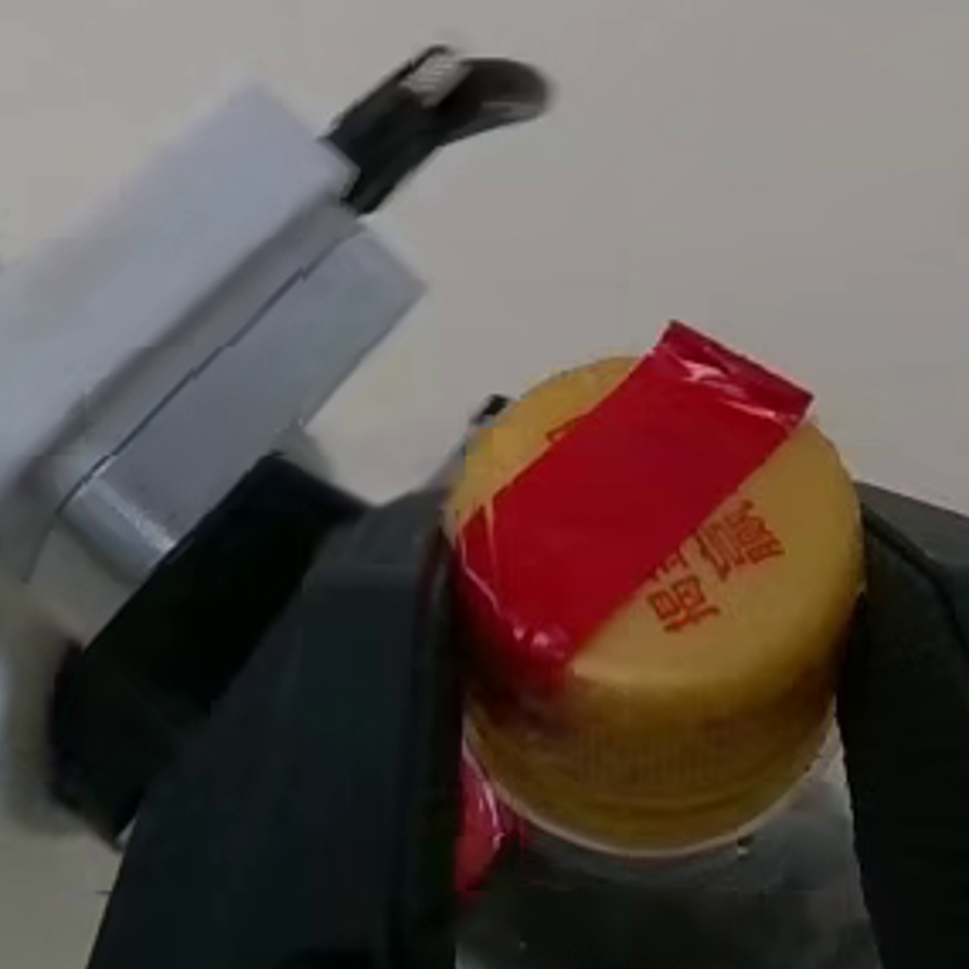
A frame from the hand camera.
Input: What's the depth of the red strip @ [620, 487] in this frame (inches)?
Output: It's roughly 3.4 in from the lens.
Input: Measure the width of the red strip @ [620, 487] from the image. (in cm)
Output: Approximately 1.1 cm.
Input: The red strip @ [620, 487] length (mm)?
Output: Maybe 25 mm.
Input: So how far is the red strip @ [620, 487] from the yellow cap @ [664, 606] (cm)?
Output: Straight line: 0.8 cm.
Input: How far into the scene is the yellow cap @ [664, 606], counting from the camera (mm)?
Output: That's 87 mm.
